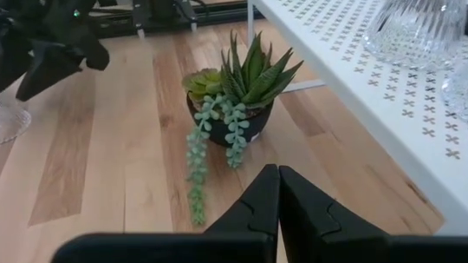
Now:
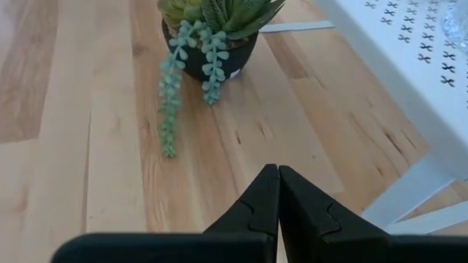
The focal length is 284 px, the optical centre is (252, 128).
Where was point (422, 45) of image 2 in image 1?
[425, 118]
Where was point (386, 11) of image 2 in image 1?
[388, 87]
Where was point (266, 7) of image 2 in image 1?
[279, 78]
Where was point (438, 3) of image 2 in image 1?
[436, 73]
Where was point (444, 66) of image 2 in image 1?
[447, 138]
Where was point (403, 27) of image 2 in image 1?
[405, 101]
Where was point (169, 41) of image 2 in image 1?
[194, 115]
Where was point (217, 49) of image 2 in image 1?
[238, 119]
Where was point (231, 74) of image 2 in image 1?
[252, 138]
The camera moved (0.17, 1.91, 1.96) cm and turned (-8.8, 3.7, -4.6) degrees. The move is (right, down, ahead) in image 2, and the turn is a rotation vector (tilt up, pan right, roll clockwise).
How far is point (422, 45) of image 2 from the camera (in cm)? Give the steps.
Match in image 1: (425, 118)
Lens distortion: small
Corrected for the turn = (425, 118) rotated by (8.8, -3.7, 4.6) degrees = (405, 88)
Parallax in y = 88 - 45 = 43 px
Pixels from centre = 88 - 128 = -40 px
Depth = (focal length · move down - pixels from centre · move ahead) / parallax = (284 · 1.91 - (-40) · 1.96) / 43 = (542.44 - (-78.4)) / 43 = 620.84 / 43 = 14.4 cm
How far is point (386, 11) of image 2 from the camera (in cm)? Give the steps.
Match in image 1: (388, 87)
Lens distortion: small
Corrected for the turn = (388, 87) rotated by (8.8, -3.7, 4.6) degrees = (374, 54)
Parallax in y = 54 - 11 = 43 px
Pixels from centre = 54 - 128 = -74 px
Depth = (focal length · move down - pixels from centre · move ahead) / parallax = (284 · 1.91 - (-74) · 1.96) / 43 = (542.44 - (-145.04)) / 43 = 687.48 / 43 = 16.0 cm
